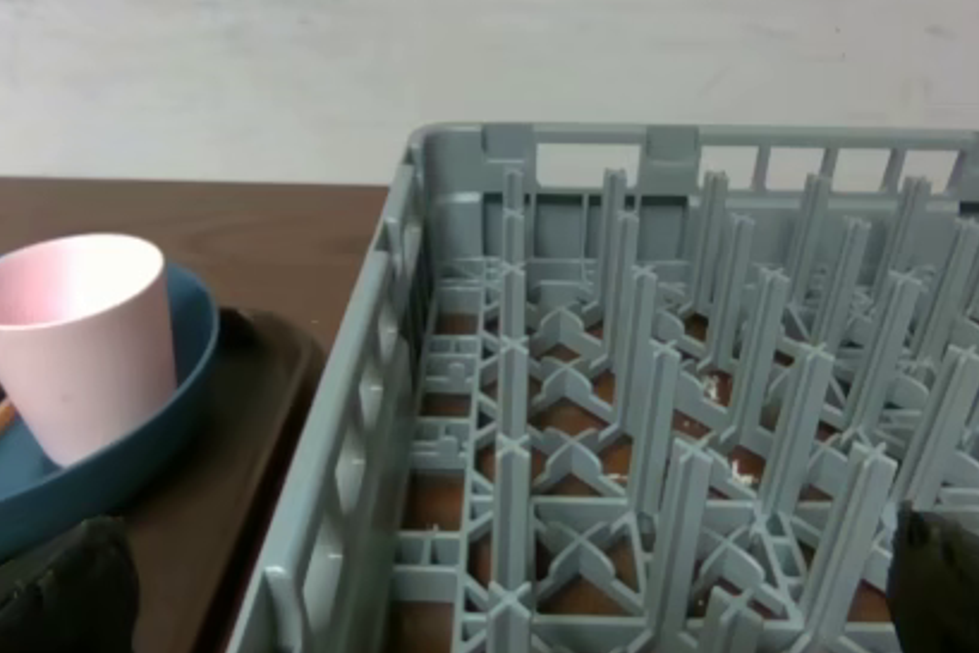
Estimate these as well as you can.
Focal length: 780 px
Q: Along the approach axis only, how far from the fingertips to the pink cup at (96, 352)?
[A] 0.184 meters
[B] 0.091 meters
[C] 0.755 meters
[D] 0.373 meters
A: A
Q: What's the lateral misalignment of the pink cup at (96, 352) relative to the jaws?
[A] left: 0.152 meters
[B] right: 0.152 meters
A: A
